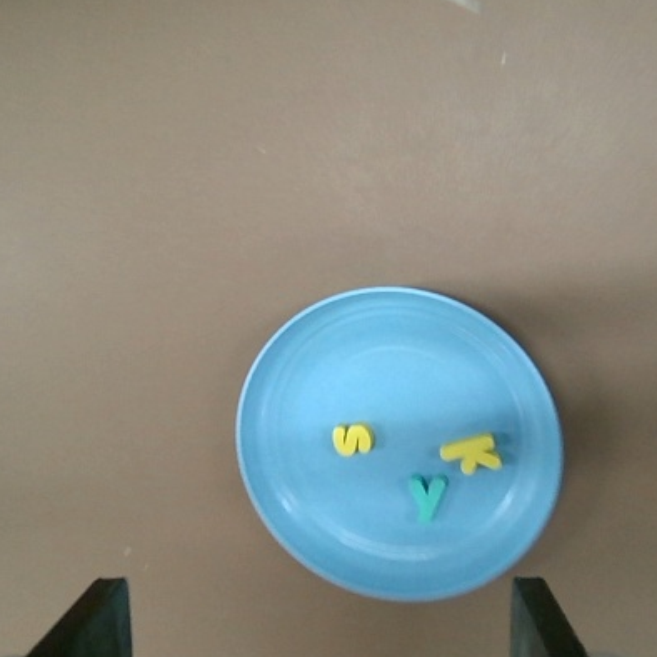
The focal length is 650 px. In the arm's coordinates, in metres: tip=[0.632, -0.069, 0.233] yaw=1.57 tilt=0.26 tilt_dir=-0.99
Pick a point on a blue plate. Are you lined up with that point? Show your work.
Blue plate: at (401, 361)
Where the gripper would land: (433, 359)
Offset right in the image ≈ -0.020 m
Offset up in the image ≈ -0.001 m
Image right, in the arm's axes = (cos(yaw), sin(yaw)) = (cos(1.57), sin(1.57)) = (0.001, 1.000)
Image up, in the arm's axes = (-sin(yaw), cos(yaw)) = (-1.000, 0.001)
Move = offset right * image right + offset up * image up = -0.020 * (0.001, 1.000) + (-0.001) * (-1.000, 0.001) = (0.001, -0.020) m
New position = tip + move = (0.632, -0.069) + (0.001, -0.020) = (0.633, -0.089) m
Distance to move = sqrt(0.001^2 + (-0.020)^2) = 0.02002 m
Lined up (within 0.02 m)? 0.02002 >= 0.02, so no
